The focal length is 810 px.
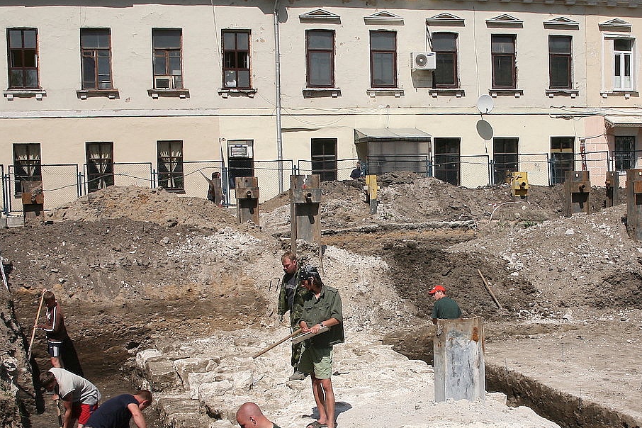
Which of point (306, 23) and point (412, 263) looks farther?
point (306, 23)

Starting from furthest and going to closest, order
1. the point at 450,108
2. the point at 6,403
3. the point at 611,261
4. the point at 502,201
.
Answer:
the point at 450,108 > the point at 502,201 > the point at 611,261 > the point at 6,403

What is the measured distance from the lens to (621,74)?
29780 mm

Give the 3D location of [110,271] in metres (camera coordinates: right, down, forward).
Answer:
(-3.90, 1.09, 15.51)

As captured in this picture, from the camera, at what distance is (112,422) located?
7100 mm

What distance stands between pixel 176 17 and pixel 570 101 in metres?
14.1

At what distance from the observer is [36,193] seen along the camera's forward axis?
18584 mm

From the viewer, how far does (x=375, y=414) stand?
8043 millimetres

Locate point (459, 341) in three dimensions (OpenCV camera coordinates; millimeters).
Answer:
(1422, 1305, 8173)

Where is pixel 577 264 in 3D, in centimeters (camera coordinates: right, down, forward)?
(518, 102, 1599)

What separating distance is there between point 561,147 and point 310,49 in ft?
32.1

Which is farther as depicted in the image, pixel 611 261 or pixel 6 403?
pixel 611 261

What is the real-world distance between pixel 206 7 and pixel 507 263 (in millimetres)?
15207

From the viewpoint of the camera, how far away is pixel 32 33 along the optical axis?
2642cm

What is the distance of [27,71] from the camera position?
2641 cm

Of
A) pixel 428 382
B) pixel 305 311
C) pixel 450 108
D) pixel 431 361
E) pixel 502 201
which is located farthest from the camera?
pixel 450 108

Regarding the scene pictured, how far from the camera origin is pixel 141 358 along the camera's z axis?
512 inches

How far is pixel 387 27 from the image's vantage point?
28.2 m

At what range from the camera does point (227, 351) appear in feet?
41.1

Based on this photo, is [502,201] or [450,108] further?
[450,108]

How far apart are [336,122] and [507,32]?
7.03 metres

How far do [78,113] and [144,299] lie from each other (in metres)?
12.9

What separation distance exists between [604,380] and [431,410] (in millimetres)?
3067
